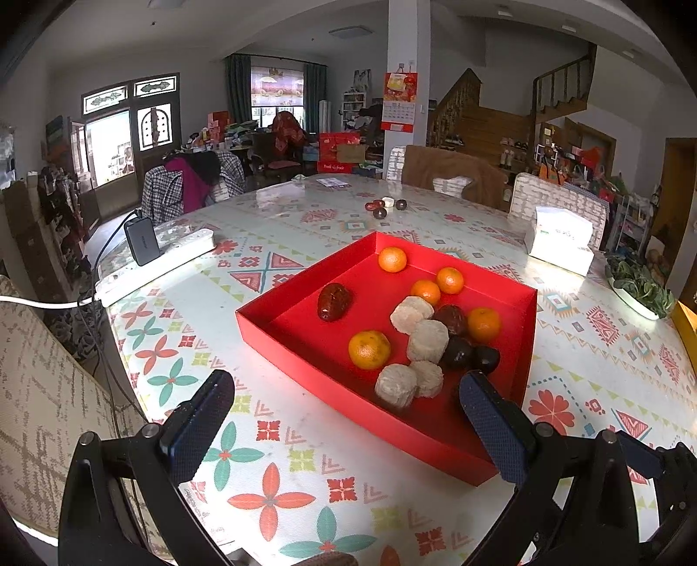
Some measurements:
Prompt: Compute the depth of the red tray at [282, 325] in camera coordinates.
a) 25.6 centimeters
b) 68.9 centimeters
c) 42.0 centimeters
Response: a)

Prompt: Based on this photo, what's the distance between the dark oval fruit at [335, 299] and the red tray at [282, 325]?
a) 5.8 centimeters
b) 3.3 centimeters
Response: a)

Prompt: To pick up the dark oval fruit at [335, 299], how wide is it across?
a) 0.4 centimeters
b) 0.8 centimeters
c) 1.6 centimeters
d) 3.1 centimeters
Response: d)

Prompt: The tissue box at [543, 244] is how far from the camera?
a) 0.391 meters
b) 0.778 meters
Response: a)

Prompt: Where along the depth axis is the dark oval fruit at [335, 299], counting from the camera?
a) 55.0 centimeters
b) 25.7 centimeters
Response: b)

